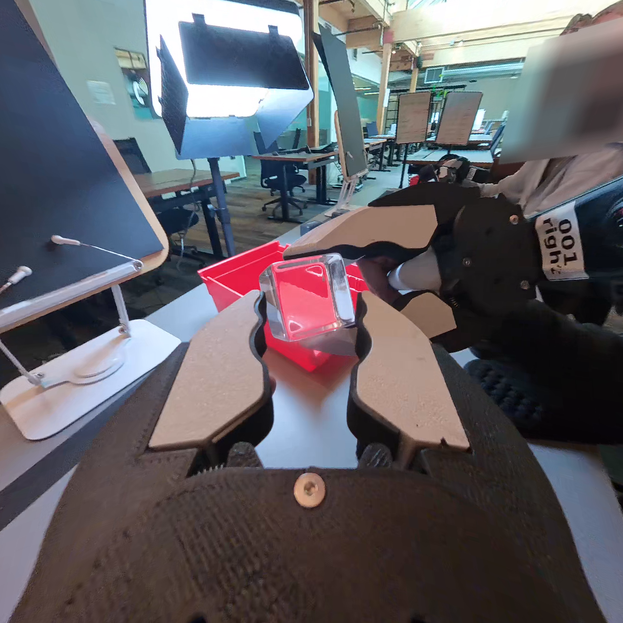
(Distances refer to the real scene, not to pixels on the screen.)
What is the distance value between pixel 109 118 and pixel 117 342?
502.4 centimetres

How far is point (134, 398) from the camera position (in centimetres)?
7.1

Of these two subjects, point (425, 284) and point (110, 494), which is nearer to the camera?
point (110, 494)

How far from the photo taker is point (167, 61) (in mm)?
352

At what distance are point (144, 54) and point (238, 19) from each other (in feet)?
18.14

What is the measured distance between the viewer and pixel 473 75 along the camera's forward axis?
4.96 m

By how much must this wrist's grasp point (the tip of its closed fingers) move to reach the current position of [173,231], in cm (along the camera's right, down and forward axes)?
(-111.4, -64.0, 197.0)

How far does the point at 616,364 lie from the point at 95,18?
226.92 inches

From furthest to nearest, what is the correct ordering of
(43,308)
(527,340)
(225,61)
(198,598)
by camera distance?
(225,61), (43,308), (527,340), (198,598)

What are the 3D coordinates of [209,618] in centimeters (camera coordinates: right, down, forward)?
(-1.4, 4.3, 3.6)

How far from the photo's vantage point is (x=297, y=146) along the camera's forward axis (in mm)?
4426

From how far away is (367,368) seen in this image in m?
0.08

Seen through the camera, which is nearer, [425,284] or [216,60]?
[425,284]

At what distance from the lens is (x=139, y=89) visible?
3951mm

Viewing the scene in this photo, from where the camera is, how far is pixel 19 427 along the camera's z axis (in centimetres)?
35.2

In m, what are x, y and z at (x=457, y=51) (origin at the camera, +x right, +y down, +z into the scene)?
(2.747, -4.888, 4.912)

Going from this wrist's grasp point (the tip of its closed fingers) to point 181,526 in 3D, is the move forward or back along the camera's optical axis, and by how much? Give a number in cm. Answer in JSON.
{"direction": "back", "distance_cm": 9.9}

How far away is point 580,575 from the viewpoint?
43 millimetres

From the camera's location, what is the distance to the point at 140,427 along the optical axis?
0.06 meters

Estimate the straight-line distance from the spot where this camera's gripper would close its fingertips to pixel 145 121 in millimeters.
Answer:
5629

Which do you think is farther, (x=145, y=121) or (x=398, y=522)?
(x=145, y=121)

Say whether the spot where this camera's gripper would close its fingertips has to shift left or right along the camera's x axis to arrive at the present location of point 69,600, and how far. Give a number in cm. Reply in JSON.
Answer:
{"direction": "left", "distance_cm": 3.5}

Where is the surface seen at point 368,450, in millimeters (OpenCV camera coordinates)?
(13, 32, 60)

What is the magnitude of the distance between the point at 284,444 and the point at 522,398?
31.0 cm

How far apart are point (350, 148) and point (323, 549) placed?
3.912 ft

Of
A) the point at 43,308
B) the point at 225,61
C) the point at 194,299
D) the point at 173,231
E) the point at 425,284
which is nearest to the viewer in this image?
the point at 425,284

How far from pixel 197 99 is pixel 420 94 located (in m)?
2.19
